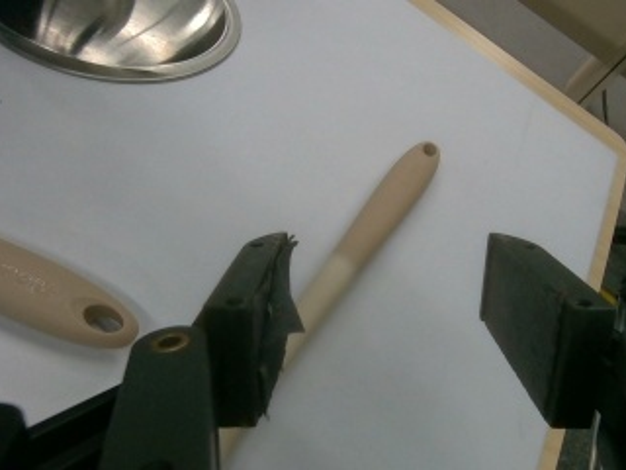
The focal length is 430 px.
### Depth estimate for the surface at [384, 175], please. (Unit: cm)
26.2 cm from the camera.

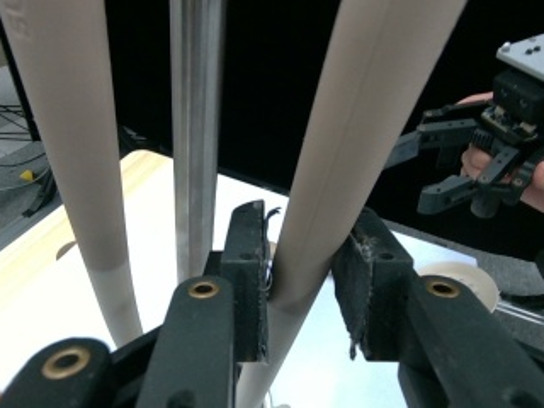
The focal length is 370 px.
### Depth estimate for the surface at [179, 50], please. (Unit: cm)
12.0 cm from the camera.

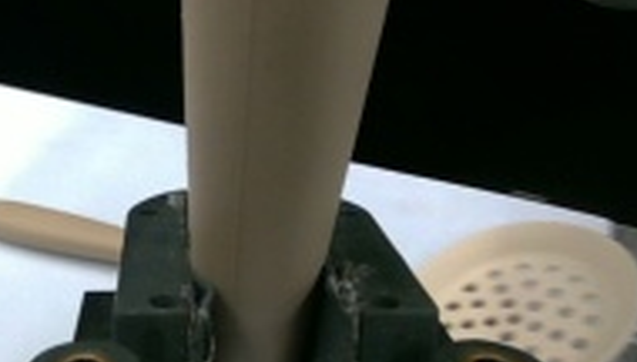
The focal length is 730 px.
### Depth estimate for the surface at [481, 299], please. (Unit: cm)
35.6 cm from the camera.

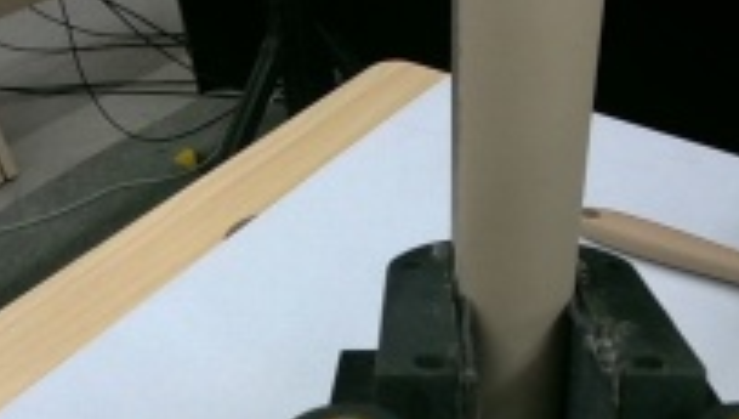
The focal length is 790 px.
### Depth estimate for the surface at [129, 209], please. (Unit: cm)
170.6 cm from the camera.

